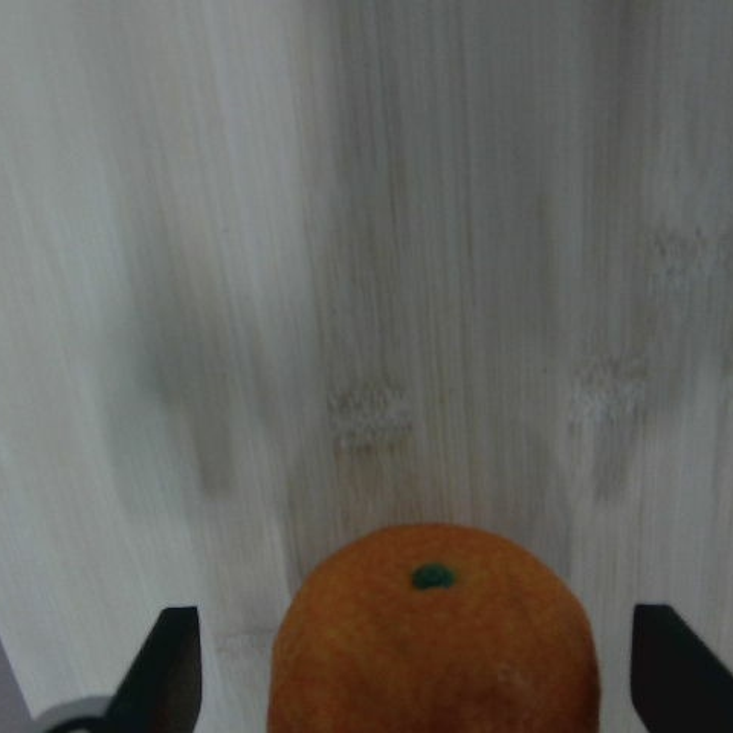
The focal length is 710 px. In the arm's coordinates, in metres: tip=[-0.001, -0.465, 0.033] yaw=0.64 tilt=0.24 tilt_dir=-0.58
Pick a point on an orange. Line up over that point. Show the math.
Orange: pixel (428, 626)
Where the gripper would land: (395, 559)
Gap right in the picture ≈ 0.000 m
Gap up in the picture ≈ 0.016 m (measured parallel to the ground, though from here the point appears below the landing spot)
Picture right, in the arm's axes = (cos(yaw), sin(yaw)) = (cos(0.64), sin(0.64)) = (0.802, 0.597)
Picture up, in the arm's axes = (-sin(yaw), cos(yaw)) = (-0.597, 0.802)
Move = gap right × picture right + gap up × picture up = 0.000 × (0.802, 0.597) + 0.016 × (-0.597, 0.802) = (-0.010, 0.013) m
New position = tip + move = (-0.001, -0.465) + (-0.010, 0.013) = (-0.011, -0.452) m
Length of the move = √((-0.010)² + 0.013²) = 0.016 m
Lined up before the move (within 0.02 m)? 0.016 < 0.02, so yes
